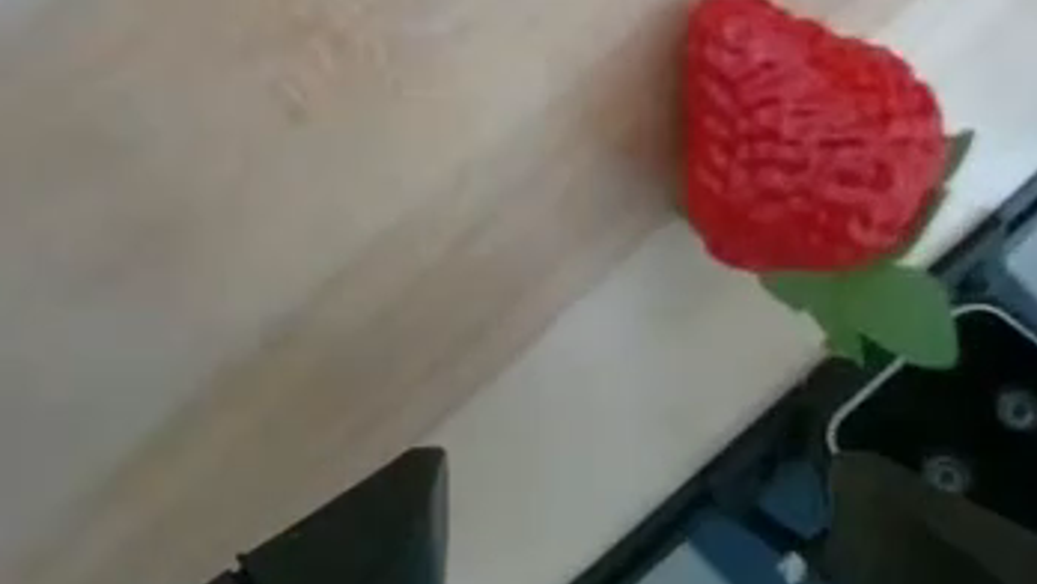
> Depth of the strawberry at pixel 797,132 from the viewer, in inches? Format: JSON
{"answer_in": 4.4}
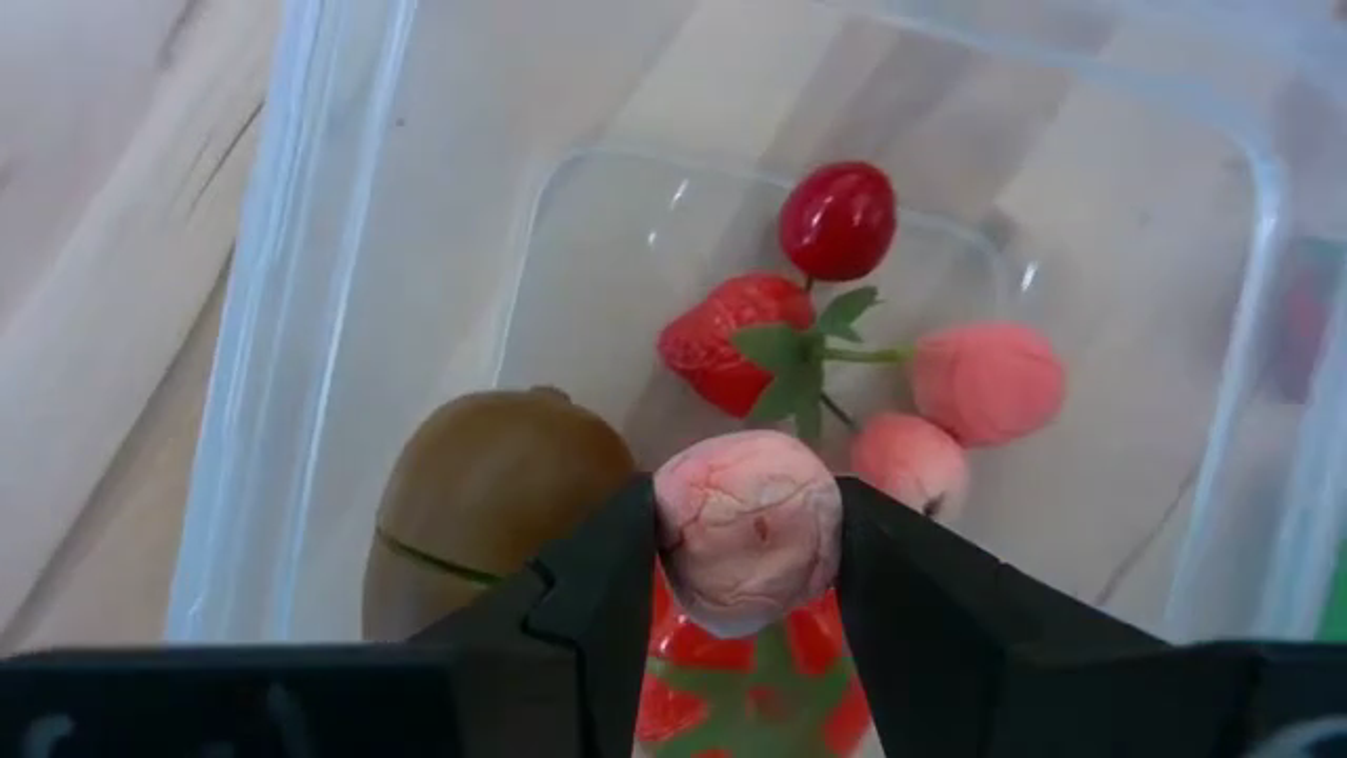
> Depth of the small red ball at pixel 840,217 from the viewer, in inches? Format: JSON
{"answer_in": 5.8}
